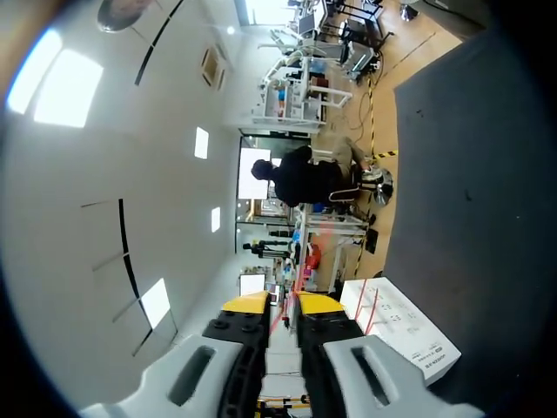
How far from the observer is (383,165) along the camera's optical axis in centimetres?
157.1

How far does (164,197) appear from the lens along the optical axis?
2237 millimetres

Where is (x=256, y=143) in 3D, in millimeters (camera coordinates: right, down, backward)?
(-857, -2232, -5537)

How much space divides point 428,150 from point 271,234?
5071 mm

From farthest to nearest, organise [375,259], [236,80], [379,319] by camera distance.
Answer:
[236,80] → [375,259] → [379,319]

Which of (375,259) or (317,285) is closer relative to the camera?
(375,259)

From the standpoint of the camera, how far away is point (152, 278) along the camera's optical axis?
1954mm

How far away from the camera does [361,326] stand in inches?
9.97

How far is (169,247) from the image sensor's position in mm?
2438

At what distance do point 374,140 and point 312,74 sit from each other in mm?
3335

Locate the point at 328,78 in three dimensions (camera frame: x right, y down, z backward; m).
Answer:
(1.033, -3.055, -3.269)

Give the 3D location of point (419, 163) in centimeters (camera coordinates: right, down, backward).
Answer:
(26.1, -9.5, -27.0)

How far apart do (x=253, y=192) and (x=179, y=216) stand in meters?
1.54

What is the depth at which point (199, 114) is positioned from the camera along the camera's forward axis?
9.271 feet

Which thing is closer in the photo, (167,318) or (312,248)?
(167,318)

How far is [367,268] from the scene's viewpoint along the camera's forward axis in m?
1.76

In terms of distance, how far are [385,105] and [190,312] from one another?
4507 millimetres

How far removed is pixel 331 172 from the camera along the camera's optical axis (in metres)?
1.41

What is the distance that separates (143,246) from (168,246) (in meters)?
0.64

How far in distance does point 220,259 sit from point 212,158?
9.276 ft

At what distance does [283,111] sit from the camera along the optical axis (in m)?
3.83

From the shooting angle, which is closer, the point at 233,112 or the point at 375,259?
the point at 375,259

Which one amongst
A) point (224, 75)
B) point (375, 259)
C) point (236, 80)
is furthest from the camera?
point (236, 80)
